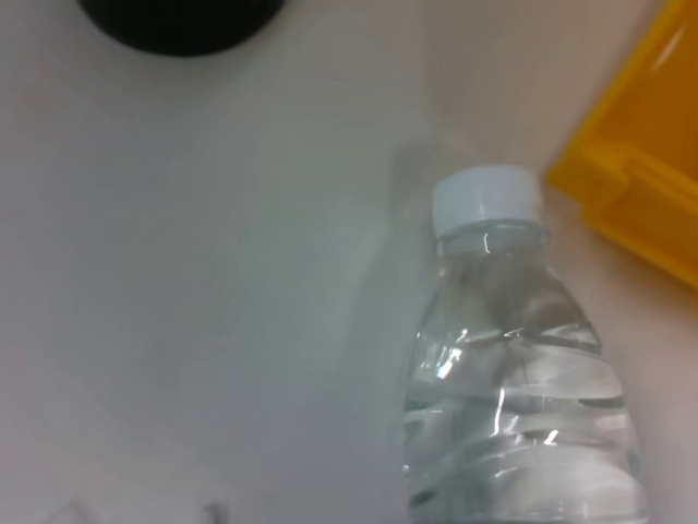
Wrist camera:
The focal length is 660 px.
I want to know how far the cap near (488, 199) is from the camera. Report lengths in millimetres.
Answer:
Approximately 191 mm.
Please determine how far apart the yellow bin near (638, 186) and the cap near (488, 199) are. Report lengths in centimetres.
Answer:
Approximately 4.0 cm.
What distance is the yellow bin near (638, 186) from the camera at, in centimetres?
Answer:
Approximately 16.9 cm.
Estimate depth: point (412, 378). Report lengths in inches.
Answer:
Approximately 8.1 in.
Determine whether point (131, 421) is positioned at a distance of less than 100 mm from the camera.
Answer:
No.
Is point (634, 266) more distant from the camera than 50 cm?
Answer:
No.
